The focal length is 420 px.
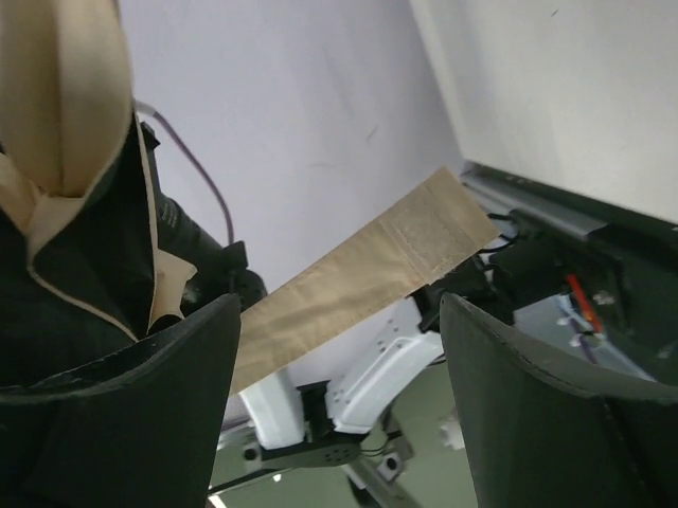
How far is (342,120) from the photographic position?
68.5 cm

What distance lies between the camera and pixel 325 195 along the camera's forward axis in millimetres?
722

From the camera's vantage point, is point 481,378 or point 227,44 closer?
point 481,378

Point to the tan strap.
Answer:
(360, 271)

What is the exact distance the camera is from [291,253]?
0.751 meters

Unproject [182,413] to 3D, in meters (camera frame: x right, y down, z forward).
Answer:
(-0.038, 0.039, 0.098)

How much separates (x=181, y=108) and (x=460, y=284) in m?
0.534

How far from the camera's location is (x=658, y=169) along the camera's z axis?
0.243 m

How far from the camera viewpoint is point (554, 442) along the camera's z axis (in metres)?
0.070

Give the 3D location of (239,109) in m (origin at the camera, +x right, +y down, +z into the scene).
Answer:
(-0.162, -0.235, 0.674)

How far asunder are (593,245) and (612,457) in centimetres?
34.3

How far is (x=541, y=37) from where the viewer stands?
0.305 m

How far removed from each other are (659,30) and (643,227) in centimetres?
14.4

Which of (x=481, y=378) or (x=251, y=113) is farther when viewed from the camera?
(x=251, y=113)

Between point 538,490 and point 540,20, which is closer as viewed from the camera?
point 538,490

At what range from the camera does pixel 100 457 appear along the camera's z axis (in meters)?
0.068

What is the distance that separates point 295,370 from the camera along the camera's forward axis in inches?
32.17

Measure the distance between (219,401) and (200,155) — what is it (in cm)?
63.9
